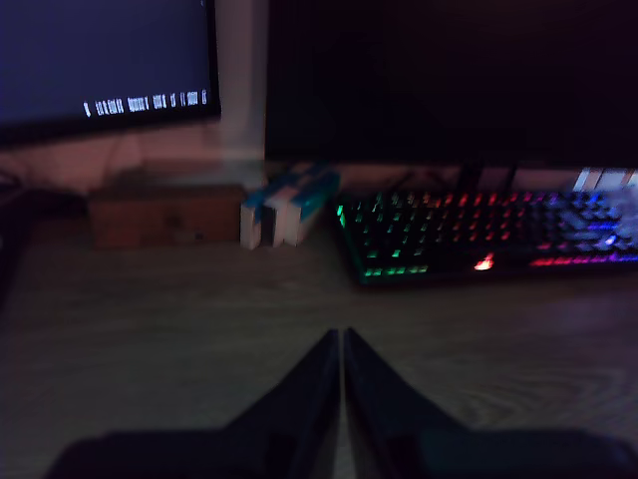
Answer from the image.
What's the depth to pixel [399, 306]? About 0.428 m from the camera.
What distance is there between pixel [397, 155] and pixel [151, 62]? About 0.227 m.
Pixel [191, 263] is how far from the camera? 0.447 m or so.
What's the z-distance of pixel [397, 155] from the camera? Maybe 0.430 m.
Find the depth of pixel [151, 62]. Approximately 0.359 m.
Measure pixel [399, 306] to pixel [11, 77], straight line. 0.351 m
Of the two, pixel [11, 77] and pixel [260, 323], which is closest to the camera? Pixel [11, 77].
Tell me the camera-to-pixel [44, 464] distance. Maybe 0.274 m.
